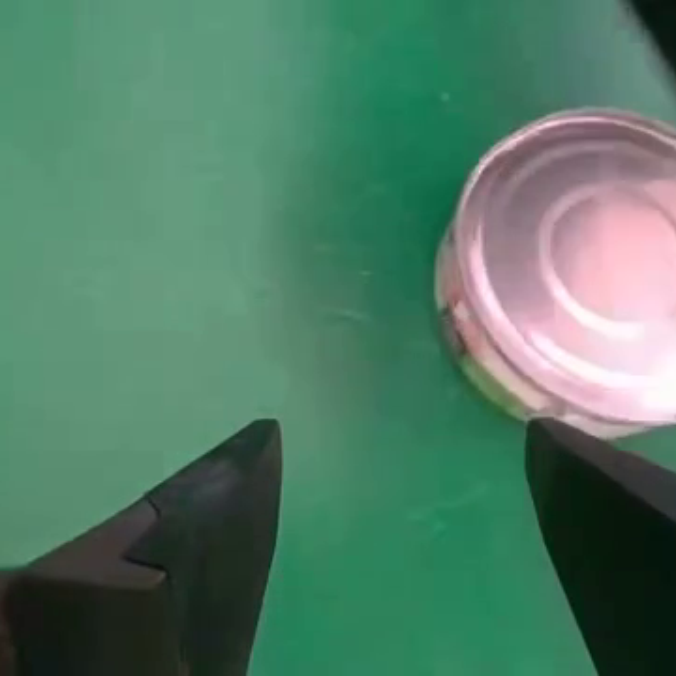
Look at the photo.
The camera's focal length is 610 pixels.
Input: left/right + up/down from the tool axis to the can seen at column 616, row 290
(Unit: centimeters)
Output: 5.4 right; 1.4 up
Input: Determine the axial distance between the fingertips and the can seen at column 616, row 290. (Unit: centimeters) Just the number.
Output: 5.1
